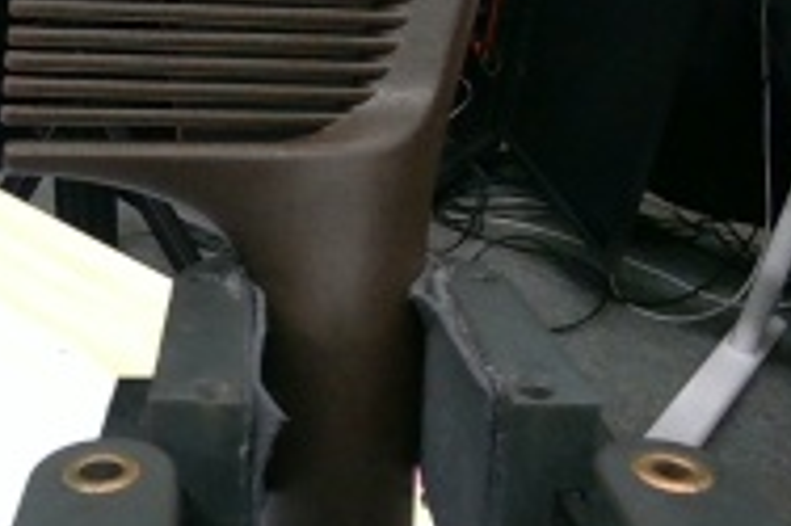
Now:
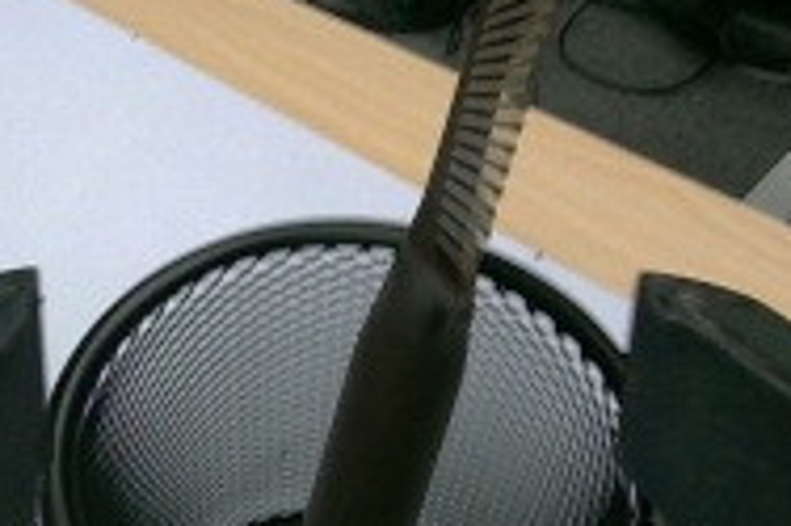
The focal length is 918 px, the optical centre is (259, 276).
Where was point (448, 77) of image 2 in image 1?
hidden
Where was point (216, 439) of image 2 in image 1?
out of view
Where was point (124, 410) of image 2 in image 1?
out of view
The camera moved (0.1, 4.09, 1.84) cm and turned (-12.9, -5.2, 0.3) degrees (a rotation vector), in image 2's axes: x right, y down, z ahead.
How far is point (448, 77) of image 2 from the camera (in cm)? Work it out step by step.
Same point in image 1: hidden, so can't triangulate
Depth by eye ~ 40.2 cm
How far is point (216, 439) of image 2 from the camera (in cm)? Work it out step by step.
Same point in image 1: out of view, so can't triangulate
Depth by eye ~ 18.8 cm
